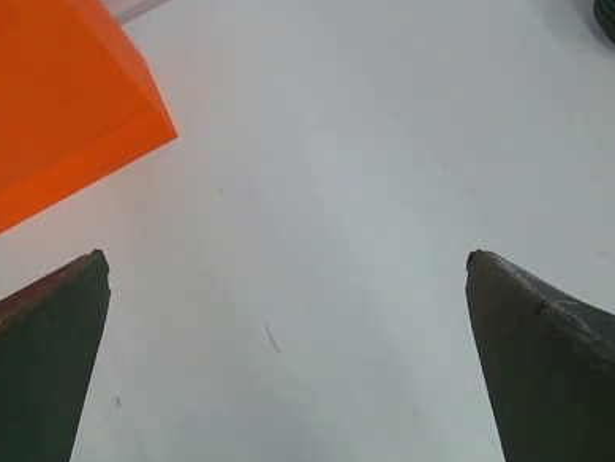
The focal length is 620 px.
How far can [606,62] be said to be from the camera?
532mm

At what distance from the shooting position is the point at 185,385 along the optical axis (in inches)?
19.92

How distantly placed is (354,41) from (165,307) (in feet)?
1.000

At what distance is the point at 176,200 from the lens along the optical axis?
566 mm

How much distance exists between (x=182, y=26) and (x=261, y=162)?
0.190 metres

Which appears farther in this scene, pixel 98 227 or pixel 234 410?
pixel 98 227

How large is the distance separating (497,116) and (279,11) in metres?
0.244

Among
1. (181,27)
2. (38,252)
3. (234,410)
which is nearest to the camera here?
(234,410)

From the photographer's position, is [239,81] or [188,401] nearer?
[188,401]

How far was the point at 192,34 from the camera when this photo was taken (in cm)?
62.8

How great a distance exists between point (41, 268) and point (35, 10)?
260mm

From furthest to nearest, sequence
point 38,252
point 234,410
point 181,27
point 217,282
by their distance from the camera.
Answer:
point 181,27, point 38,252, point 217,282, point 234,410

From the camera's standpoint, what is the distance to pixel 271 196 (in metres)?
0.550

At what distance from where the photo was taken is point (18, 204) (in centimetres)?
56.3

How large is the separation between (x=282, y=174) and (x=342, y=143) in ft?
0.200

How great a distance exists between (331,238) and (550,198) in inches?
7.13

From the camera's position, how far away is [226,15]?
627mm

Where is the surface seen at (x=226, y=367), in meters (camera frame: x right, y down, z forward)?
(-0.066, 0.110, 0.505)

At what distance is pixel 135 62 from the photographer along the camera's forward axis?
0.549 meters

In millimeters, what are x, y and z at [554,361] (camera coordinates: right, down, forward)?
(40, 21, 102)

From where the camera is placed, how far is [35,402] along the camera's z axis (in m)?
0.108

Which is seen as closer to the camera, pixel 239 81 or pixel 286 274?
pixel 286 274

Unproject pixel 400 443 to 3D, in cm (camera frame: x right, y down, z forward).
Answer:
(6.8, 15.5, 46.2)
